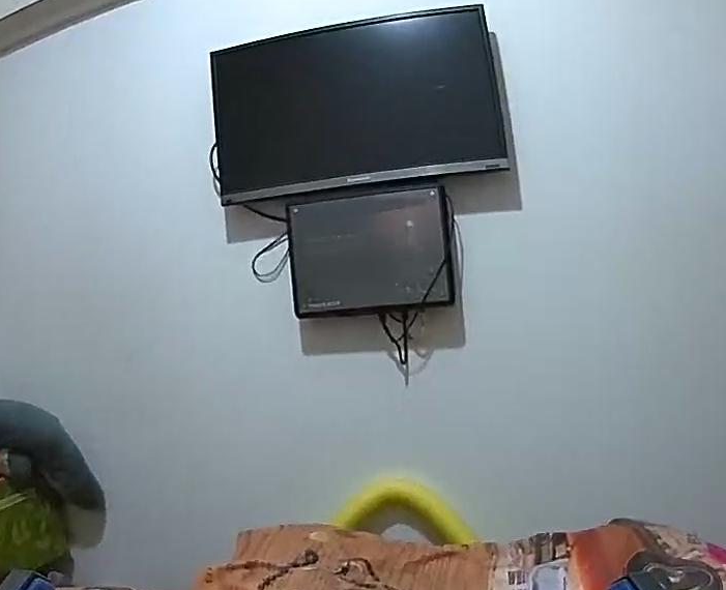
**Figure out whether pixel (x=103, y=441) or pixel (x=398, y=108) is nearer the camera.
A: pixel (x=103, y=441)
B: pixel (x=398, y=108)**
B

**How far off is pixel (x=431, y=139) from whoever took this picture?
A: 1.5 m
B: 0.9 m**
A

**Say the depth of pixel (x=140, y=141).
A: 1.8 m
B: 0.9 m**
A

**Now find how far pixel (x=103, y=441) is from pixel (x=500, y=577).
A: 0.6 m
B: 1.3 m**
B

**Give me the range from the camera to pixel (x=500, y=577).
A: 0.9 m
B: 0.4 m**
A

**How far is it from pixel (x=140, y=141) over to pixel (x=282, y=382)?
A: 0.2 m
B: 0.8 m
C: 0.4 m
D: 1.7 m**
B

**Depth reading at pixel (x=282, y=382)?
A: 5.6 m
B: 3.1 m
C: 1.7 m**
C

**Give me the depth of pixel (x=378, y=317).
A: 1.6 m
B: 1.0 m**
A

